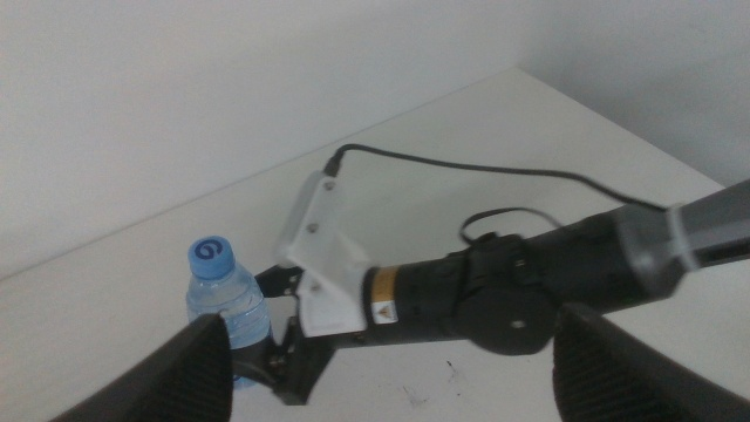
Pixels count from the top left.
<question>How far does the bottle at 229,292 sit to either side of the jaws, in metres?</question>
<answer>0.113 metres to the left</answer>
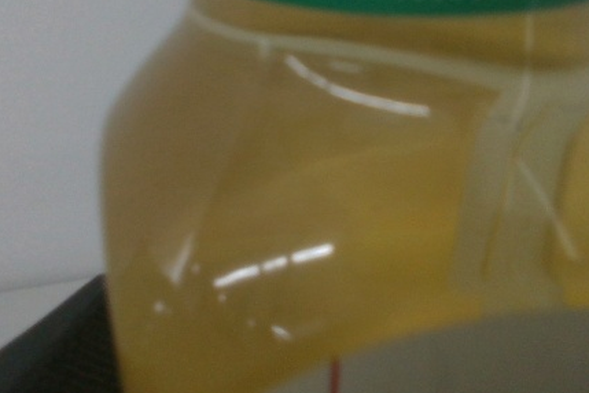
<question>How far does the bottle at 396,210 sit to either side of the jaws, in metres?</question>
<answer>0.036 metres to the right</answer>
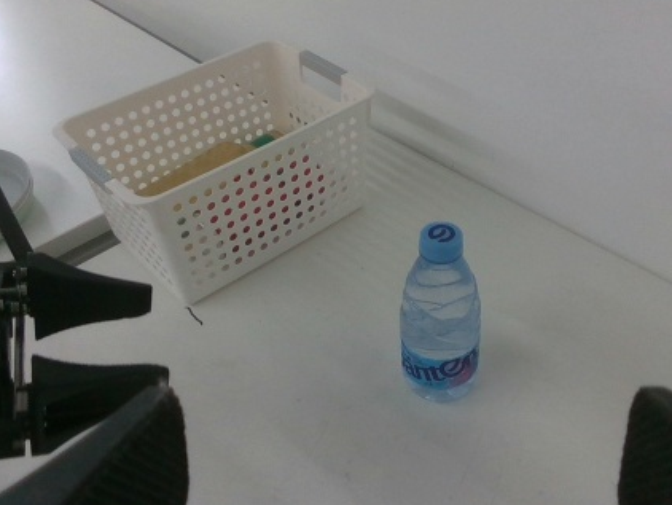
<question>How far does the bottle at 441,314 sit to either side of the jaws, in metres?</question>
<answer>0.047 metres to the right</answer>
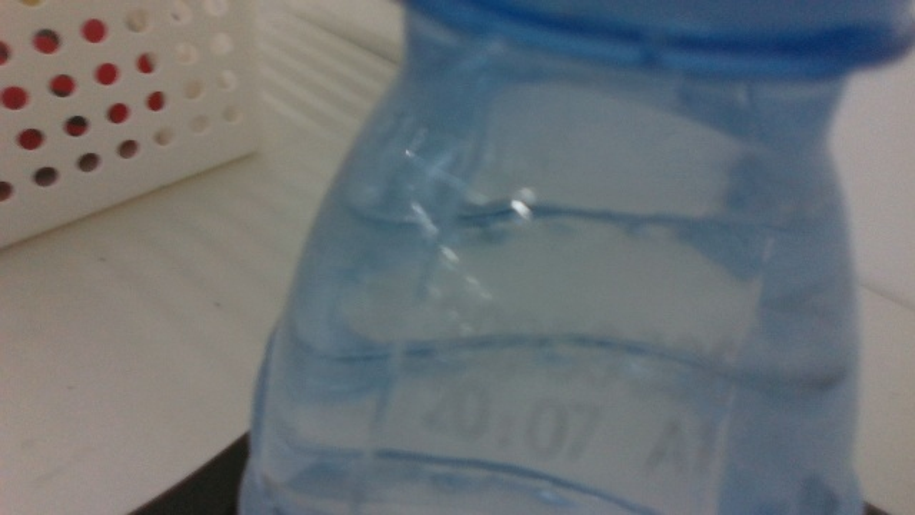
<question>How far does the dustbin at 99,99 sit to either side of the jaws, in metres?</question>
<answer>0.143 metres to the left</answer>
